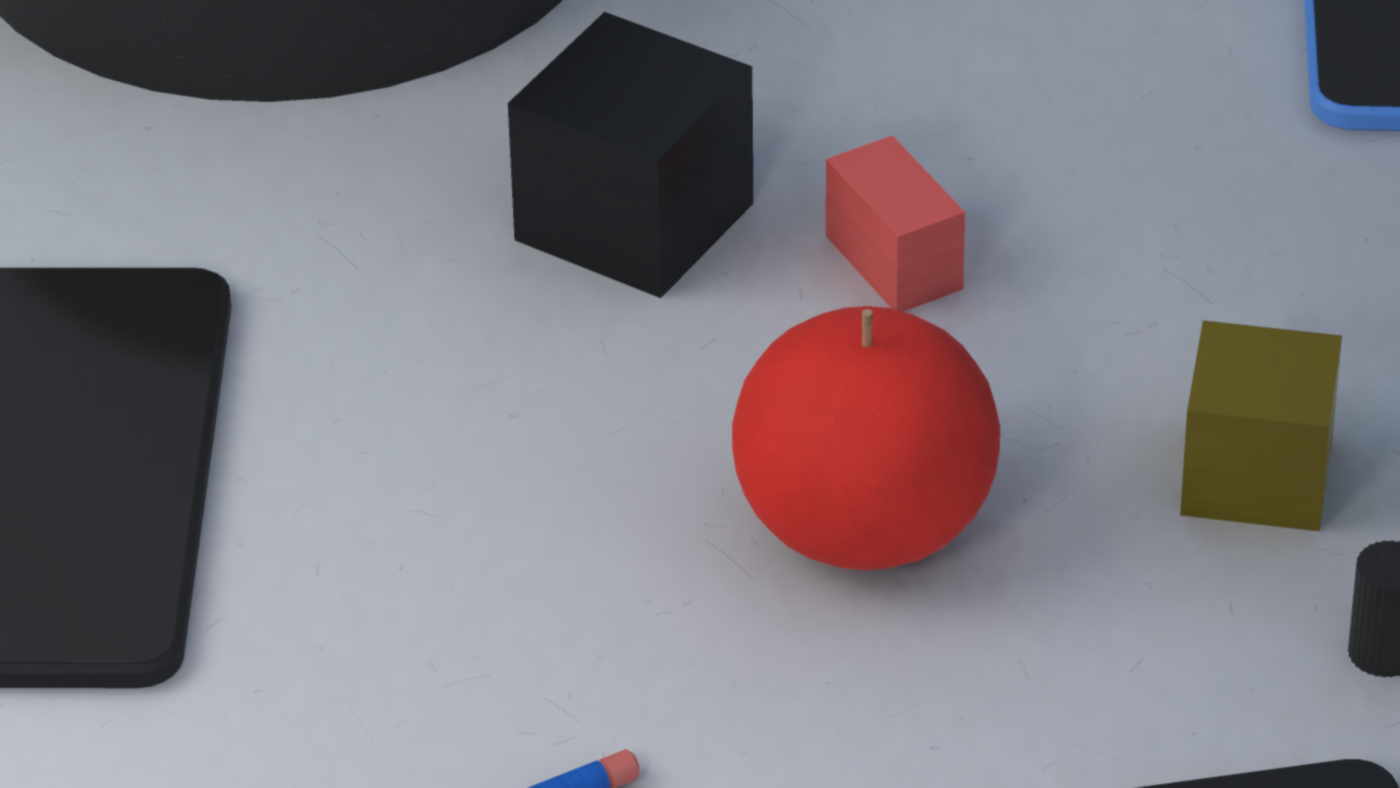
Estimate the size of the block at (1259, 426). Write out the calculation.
Real span ≈ 5.0 cm
Edges: (1249, 523), (1270, 328)
Span in the image = √((1270 - 1249)² + (523 - 328)²) = 196 px
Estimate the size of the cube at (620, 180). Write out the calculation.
Real span ≈ 6.6 cm
Edges: (588, 268), (673, 37)
Span in the image = √((673 - 588)² + (268 - 37)²) = 246 px
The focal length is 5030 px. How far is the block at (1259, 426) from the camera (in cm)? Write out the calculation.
Distance = focal length · real span / span in the image = 5030 · 5.0 / 196 = 128.3 cm
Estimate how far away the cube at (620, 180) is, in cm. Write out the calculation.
Distance = focal length · real span / span in the image = 5030 · 6.6 / 246 = 135.0 cm
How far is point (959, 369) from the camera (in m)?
1.235
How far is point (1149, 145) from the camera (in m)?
1.389
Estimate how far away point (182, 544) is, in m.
1.260
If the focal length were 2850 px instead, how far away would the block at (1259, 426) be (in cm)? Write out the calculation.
Distance = focal length · real span / span in the image = 2850 · 5.0 / 196 = 72.7 cm
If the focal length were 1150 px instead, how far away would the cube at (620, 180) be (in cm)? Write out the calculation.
Distance = focal length · real span / span in the image = 1150 · 6.6 / 246 = 30.9 cm
